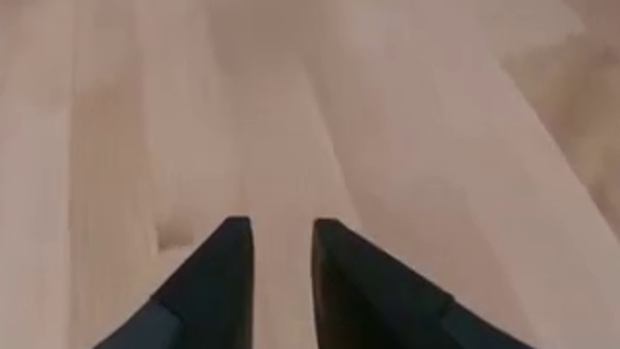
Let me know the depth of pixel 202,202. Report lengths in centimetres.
31.2 centimetres
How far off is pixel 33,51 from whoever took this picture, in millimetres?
415 millimetres
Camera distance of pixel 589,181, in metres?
0.290 metres
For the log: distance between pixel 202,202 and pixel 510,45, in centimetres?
18.0 centimetres
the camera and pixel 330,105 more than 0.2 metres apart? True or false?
True
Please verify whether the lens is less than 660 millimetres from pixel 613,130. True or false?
True
